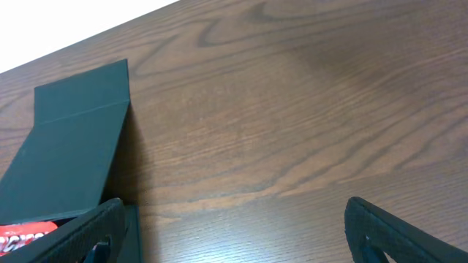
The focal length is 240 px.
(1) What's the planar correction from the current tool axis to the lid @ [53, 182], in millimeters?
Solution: Aligning the claw with the lid @ [53, 182] in the end effector's frame takes 249 millimeters left and 129 millimeters down.
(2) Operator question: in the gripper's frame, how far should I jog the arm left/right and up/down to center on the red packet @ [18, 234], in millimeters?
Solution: The gripper should go 279 millimeters left and 181 millimeters down.
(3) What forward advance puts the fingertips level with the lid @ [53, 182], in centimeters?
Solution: Still 19.2 centimeters.
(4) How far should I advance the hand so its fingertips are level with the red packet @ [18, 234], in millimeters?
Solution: I'd say 149 millimeters.
